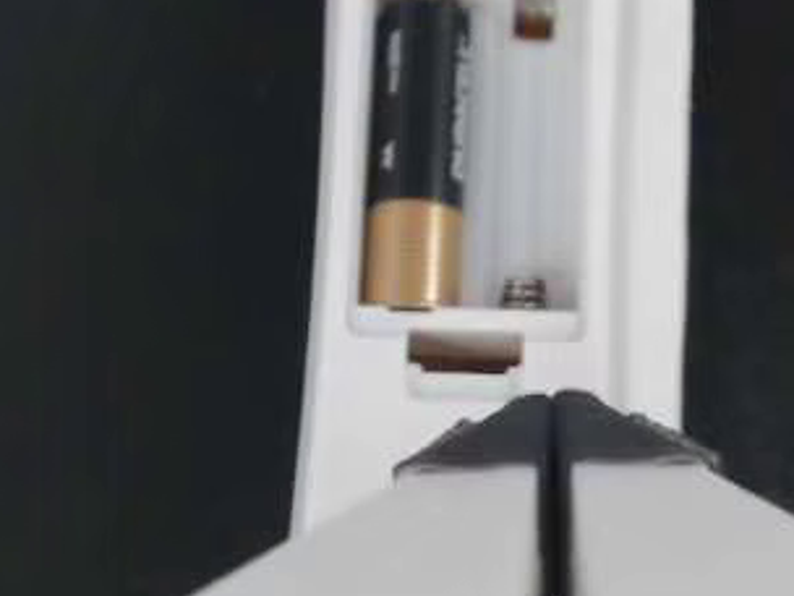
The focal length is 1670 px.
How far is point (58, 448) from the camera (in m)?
0.25
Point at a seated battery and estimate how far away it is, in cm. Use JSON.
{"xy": [419, 145], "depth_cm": 23.2}
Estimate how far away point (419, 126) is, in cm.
23.3
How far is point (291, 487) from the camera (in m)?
0.25
